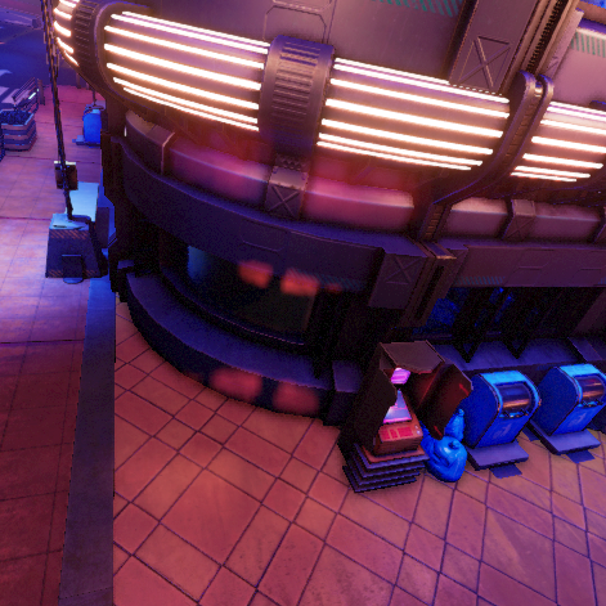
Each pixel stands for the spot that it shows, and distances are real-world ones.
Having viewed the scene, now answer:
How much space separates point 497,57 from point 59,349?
6939 mm

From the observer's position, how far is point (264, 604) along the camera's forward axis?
411 cm

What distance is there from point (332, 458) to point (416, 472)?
3.78 ft

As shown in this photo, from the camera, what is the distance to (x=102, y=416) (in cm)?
557

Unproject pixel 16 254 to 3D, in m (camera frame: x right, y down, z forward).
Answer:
(-6.24, -1.04, 8.55)

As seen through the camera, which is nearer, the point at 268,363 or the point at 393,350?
the point at 393,350

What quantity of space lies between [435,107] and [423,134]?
229 millimetres

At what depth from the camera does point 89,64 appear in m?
4.42

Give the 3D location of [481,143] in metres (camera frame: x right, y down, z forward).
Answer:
(1.68, -1.50, 4.18)

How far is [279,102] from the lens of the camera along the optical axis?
12.3 ft

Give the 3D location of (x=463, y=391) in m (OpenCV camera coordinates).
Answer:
(1.90, 1.08, 5.03)

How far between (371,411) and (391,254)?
1.87 m

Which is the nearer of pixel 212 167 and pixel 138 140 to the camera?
pixel 212 167

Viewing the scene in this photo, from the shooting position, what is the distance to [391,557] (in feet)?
15.9

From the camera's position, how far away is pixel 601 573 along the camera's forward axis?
17.5 ft

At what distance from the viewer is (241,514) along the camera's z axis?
4.87 meters

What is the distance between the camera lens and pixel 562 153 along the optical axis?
4586 millimetres

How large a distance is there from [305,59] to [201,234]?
2.44m

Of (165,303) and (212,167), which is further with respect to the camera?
(165,303)

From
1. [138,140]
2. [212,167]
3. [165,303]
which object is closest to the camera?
[212,167]

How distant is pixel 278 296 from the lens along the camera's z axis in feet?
20.3

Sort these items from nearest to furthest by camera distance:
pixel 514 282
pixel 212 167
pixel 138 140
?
pixel 212 167
pixel 138 140
pixel 514 282

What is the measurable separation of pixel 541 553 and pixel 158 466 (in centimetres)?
508
